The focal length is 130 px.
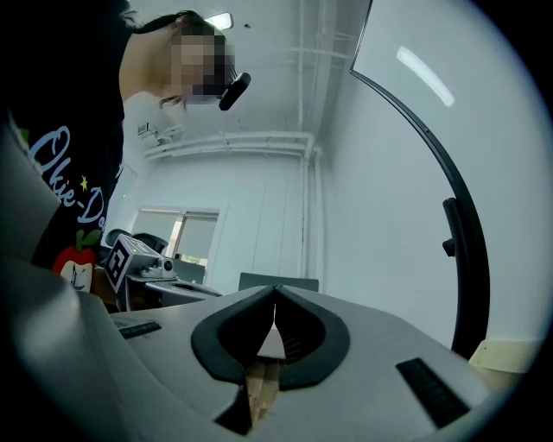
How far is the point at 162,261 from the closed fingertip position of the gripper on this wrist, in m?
0.186

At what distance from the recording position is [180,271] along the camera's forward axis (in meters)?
1.302

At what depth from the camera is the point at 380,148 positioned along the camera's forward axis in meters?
0.722

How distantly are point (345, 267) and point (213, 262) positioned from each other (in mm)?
1423

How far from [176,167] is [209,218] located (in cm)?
139.8

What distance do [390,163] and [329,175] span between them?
3.642 feet

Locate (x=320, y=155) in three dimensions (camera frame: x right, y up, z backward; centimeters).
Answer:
(60.8, 93.1, -170.2)

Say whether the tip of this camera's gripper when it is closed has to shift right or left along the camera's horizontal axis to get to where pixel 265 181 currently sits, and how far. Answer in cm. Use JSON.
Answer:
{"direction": "left", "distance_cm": 15.3}

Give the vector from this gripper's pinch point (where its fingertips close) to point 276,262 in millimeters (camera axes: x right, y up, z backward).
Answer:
(-7, -395, -1259)

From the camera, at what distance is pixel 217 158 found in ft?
6.469

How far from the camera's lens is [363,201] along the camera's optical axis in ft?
3.270

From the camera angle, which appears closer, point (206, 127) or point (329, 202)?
point (329, 202)

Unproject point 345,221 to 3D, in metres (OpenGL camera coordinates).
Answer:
(0.727, -0.003, -1.313)

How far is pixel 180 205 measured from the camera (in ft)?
5.595

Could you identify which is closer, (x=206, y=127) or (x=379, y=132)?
(x=379, y=132)

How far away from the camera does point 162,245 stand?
635mm

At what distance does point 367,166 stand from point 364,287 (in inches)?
38.29

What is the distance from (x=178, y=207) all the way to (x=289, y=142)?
6.173 ft

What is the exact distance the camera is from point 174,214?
1755mm

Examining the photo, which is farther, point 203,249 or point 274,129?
point 274,129

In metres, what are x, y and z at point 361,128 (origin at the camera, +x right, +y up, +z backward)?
(0.770, 0.852, -0.926)

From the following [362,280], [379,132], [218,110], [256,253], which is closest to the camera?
[379,132]

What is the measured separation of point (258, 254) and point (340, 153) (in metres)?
1.582

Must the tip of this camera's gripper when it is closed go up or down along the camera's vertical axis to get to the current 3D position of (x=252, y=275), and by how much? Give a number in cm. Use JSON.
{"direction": "down", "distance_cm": 47.9}

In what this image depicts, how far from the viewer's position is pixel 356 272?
3.283 feet

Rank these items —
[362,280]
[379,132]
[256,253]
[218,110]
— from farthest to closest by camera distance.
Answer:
[218,110] > [256,253] > [362,280] > [379,132]

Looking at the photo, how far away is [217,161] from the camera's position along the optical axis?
6.392 feet
